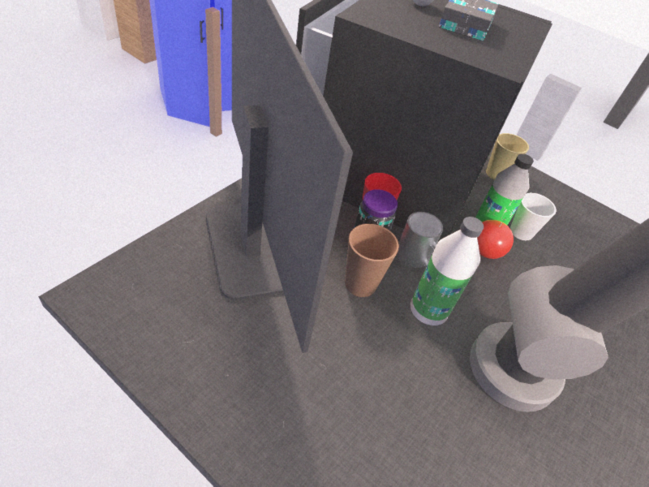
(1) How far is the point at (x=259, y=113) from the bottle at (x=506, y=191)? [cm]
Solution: 49.5 cm
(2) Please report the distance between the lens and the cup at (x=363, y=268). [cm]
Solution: 77.8 cm
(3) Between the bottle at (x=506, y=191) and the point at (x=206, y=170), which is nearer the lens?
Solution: the bottle at (x=506, y=191)
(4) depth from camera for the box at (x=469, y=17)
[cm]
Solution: 76.8 cm
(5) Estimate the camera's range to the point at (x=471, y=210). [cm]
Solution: 104.6 cm
